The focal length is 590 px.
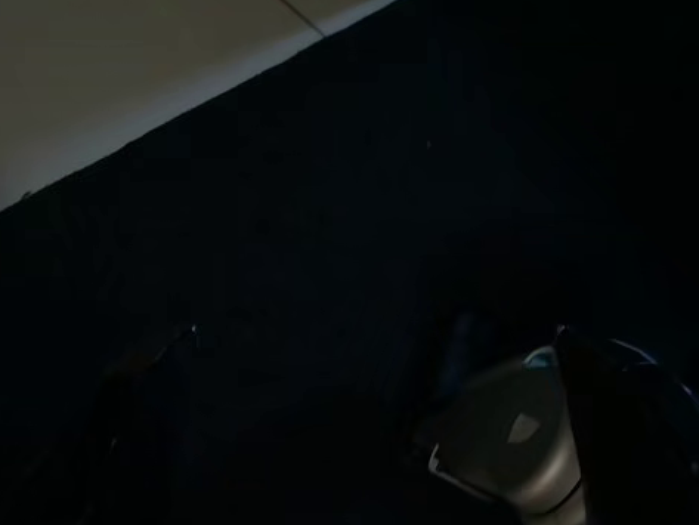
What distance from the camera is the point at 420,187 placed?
0.663 metres

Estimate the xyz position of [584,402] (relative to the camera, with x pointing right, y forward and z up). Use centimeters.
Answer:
(3.9, 9.7, -2.3)

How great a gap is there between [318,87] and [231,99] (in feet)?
0.331

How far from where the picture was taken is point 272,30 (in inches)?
25.86

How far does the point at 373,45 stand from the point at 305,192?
7.34 inches

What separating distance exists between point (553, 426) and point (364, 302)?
39.3 cm

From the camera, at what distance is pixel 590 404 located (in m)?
0.094

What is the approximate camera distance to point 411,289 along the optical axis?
65.6 centimetres

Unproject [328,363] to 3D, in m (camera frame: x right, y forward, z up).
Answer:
(-0.023, 0.656, -0.113)

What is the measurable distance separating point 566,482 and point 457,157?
0.462 metres

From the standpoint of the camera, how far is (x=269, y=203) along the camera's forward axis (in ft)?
2.194

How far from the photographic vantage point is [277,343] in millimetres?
661

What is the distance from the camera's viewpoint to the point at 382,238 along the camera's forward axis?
659 millimetres

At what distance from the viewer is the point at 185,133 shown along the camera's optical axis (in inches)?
26.50

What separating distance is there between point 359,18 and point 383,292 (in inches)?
12.16

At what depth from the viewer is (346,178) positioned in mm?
666

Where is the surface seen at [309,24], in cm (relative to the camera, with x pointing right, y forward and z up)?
(-4.4, 65.8, 26.5)

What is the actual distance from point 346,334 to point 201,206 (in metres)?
0.222
